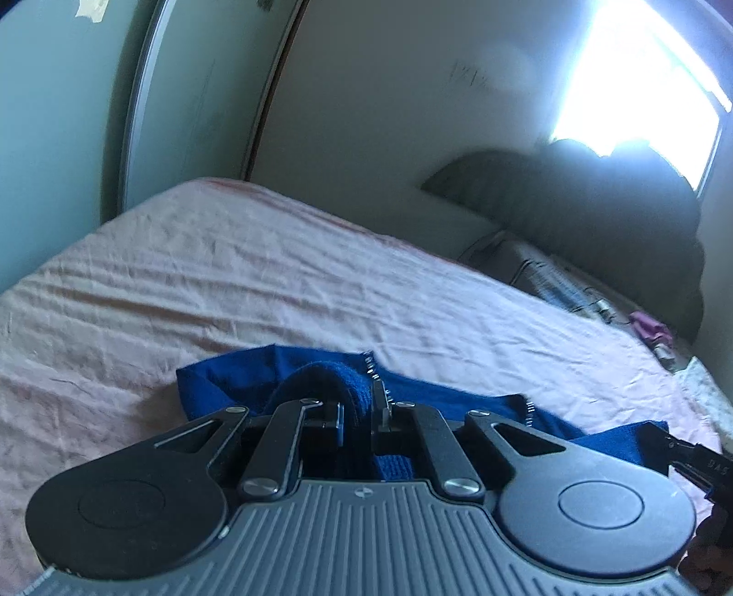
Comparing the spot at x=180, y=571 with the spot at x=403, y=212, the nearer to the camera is the spot at x=180, y=571.
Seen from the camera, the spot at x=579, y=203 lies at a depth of 123.1 centimetres.
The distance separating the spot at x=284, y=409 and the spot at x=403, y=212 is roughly 138.4 centimetres.
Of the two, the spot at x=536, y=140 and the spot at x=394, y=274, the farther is the spot at x=536, y=140.
